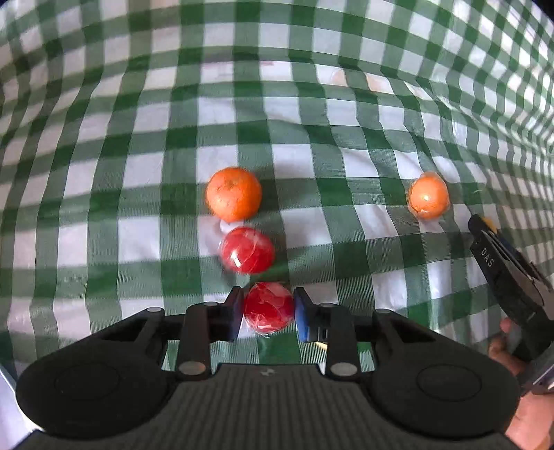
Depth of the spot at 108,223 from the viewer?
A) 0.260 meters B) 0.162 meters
B
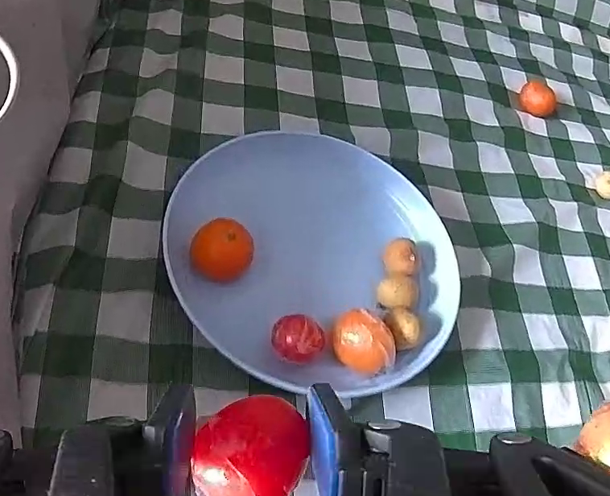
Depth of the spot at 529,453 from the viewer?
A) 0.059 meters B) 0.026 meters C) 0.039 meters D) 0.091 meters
D
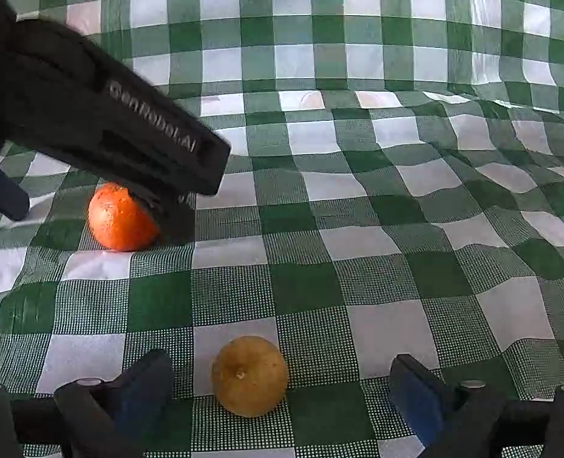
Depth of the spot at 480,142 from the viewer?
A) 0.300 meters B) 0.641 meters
A
